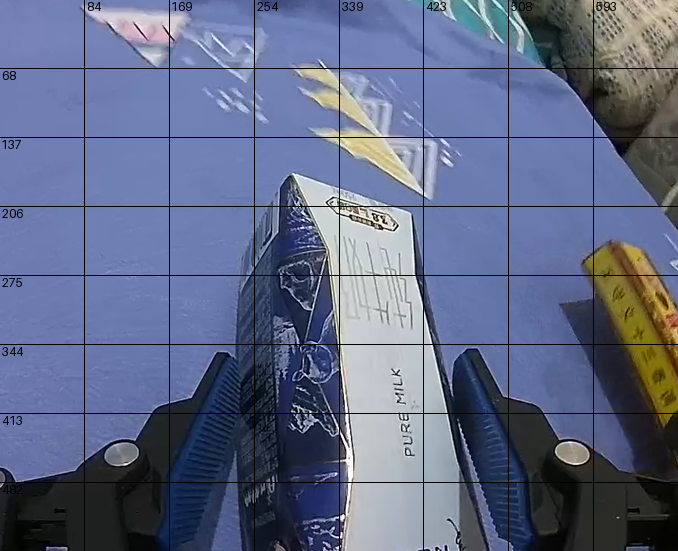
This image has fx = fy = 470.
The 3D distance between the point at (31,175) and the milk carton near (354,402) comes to 16.2 centimetres.
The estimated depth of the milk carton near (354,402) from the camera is 9.9 centimetres.
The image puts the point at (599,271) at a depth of 22.6 centimetres.
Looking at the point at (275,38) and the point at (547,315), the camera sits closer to the point at (547,315).
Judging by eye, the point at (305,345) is 10.8 centimetres from the camera.
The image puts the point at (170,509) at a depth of 6.9 centimetres.
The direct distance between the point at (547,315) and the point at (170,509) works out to 21.6 centimetres.
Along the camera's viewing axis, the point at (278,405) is 10.2 centimetres out.
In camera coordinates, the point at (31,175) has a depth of 16.4 centimetres.
